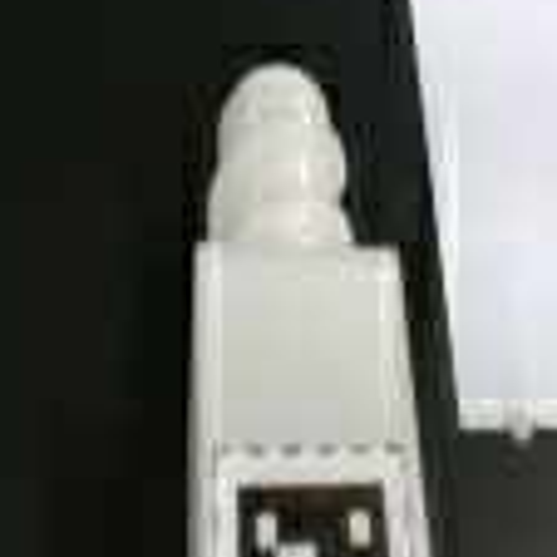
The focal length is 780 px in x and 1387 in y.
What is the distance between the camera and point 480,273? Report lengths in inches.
6.1 in
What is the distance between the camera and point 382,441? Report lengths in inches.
4.1 in
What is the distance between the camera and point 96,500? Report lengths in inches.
5.1 in
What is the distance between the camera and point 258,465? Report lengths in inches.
4.0 in
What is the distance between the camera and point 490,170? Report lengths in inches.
6.4 in
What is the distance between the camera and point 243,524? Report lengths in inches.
3.9 in
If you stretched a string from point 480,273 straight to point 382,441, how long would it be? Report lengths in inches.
2.3 in
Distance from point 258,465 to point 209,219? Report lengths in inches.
1.4 in
